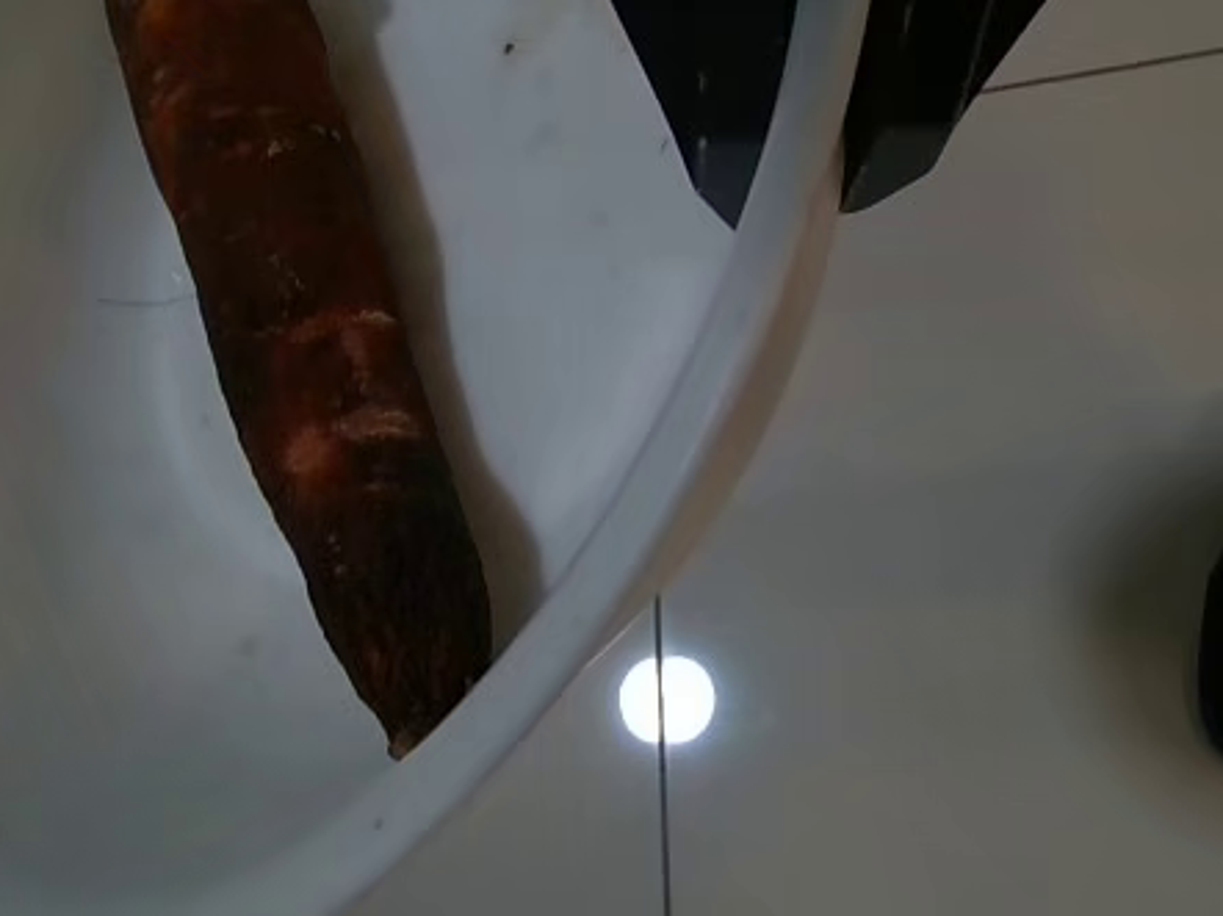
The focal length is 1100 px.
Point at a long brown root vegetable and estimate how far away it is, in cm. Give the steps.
Position in the image: (297, 344)
Endpoints: (212, 350), (396, 290)
Size in pixels = sqrt((396 - 212)^2 + (350 - 290)^2) = 194 px
Real size: about 2.4 cm
Depth = focal length * real size / size in pixels = 1100 * 2.4 / 194 = 13.6 cm
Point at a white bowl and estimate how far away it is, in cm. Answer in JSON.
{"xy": [56, 731], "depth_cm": 13.6}
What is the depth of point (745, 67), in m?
0.07
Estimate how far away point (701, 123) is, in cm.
8.0
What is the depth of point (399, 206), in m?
0.15
